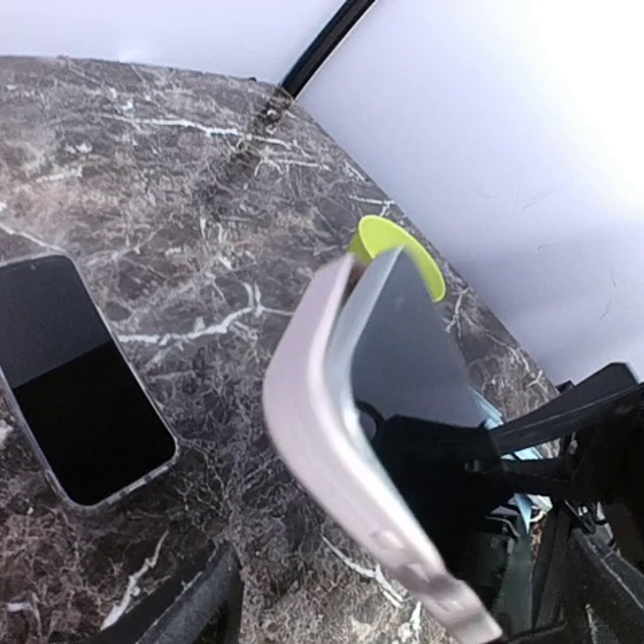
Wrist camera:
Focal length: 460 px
[request] Left or right of the claw is the dark phone seen at (103, 442)? Reply in plain English.
[reply] Looks like left.
[request] how far ahead of the gripper tips is the dark phone seen at (103, 442) along its axis
Reply in plain English.
[reply] I'd say 8.9 centimetres.
